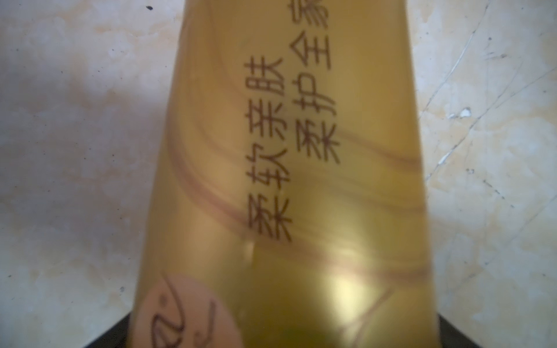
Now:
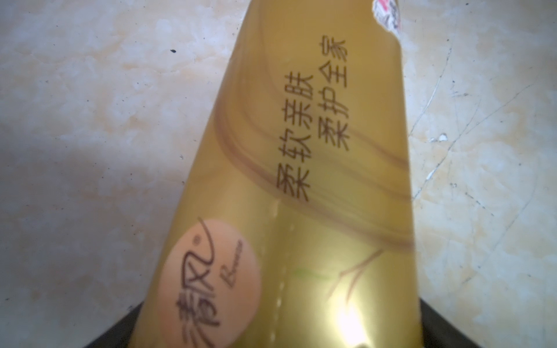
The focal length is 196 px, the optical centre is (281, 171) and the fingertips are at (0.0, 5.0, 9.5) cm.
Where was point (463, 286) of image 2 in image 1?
[465, 282]
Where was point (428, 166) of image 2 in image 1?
[442, 148]
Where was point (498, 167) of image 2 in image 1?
[530, 150]
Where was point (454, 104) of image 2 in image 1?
[486, 69]
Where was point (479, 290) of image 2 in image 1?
[482, 287]
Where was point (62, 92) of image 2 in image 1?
[34, 62]
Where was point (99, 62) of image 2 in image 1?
[69, 24]
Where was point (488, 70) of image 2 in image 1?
[538, 22]
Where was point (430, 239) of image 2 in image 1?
[434, 232]
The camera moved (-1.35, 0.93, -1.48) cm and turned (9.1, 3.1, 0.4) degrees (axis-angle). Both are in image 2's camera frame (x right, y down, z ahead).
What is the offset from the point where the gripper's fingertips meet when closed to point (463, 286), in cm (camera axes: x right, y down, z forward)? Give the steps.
Same point in image 1: (465, 282)
Lens distortion: small
With the camera's turn undone = (465, 282) rotated by (-9.1, -3.1, -0.4) degrees = (465, 319)
Parallax in y = 319 - 286 = 33 px
Pixels from centre = 319 - 171 = 148 px
Depth = (focal length * move down - pixels from centre * move ahead) / parallax = (196 * 0.93 - 148 * (-1.48)) / 33 = (182.28 - (-219.04)) / 33 = 401.32 / 33 = 12.2 cm
Right of the camera ≈ 11.4 cm
Down from the camera ≈ 6.7 cm
Offset = (right, down, depth) - fingertips = (11.4, 6.7, 12.2) - (0.0, 5.0, 9.5) = (11.4, 1.7, 2.7) cm
Between the fingers? no
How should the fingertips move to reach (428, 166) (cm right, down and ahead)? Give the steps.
Same point in image 1: (442, 148)
Lens distortion: small
With the camera's turn undone = (442, 148) rotated by (-9.1, -3.1, -0.4) degrees = (424, 179)
Parallax in y = 179 - 166 = 13 px
Pixels from centre = 179 - 171 = 8 px
Depth = (focal length * move down - pixels from centre * move ahead) / parallax = (196 * 0.93 - 8 * (-1.48)) / 13 = (182.28 - (-11.84)) / 13 = 194.12 / 13 = 14.9 cm
Right of the camera = (x - centre x) * depth / focal length = (428 - 281) * 14.9 / 196 = 11.2 cm
Down from the camera = (y - centre y) * depth / focal length = (166 - 171) * 14.9 / 196 = -0.4 cm
Offset = (right, down, depth) - fingertips = (11.2, -0.4, 14.9) - (0.0, 5.0, 9.5) = (11.2, -5.4, 5.4) cm
Between the fingers? no
